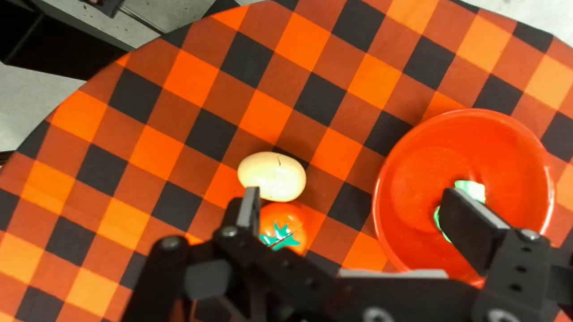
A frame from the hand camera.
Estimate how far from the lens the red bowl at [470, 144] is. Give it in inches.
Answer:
Its depth is about 12.3 inches.
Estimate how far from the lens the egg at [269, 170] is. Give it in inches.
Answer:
Its depth is about 11.4 inches.
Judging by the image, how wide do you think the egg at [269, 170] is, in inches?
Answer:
Just about 1.7 inches.
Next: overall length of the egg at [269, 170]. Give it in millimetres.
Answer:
That's around 64 millimetres.
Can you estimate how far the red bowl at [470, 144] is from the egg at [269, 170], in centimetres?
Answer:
Just about 19.3 centimetres.
